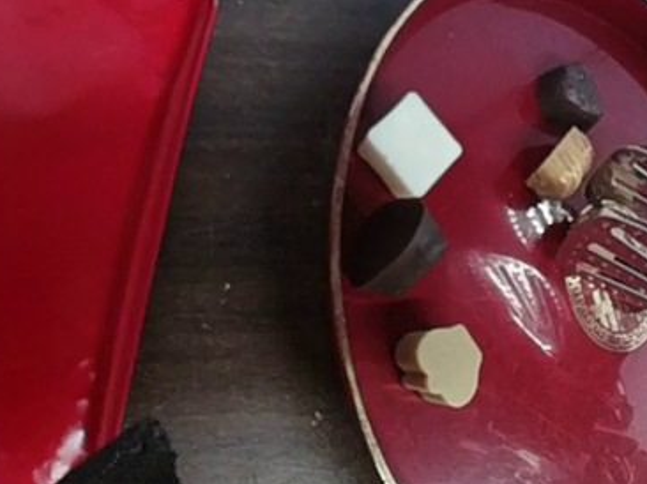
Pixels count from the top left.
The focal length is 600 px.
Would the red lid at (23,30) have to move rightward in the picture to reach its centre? yes
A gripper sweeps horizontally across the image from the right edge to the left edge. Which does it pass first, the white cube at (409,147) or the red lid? the white cube
